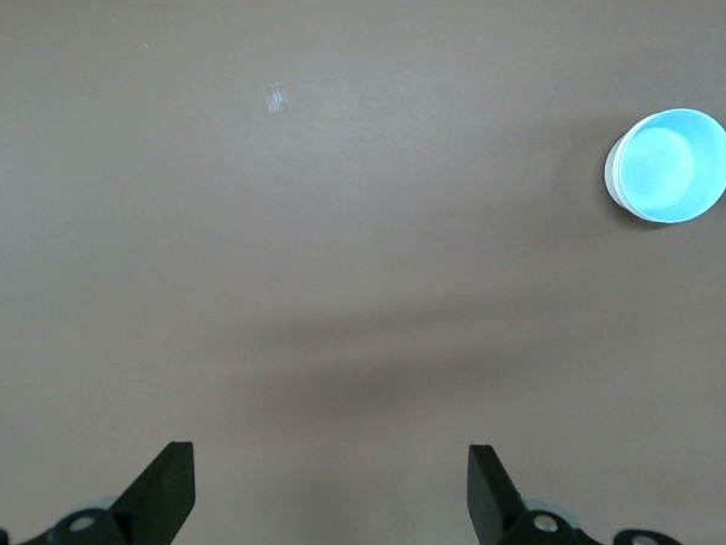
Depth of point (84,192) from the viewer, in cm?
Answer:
56.3 cm.
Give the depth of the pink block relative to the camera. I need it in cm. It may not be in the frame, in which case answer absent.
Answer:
absent
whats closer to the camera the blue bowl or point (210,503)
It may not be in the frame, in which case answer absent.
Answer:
The blue bowl.
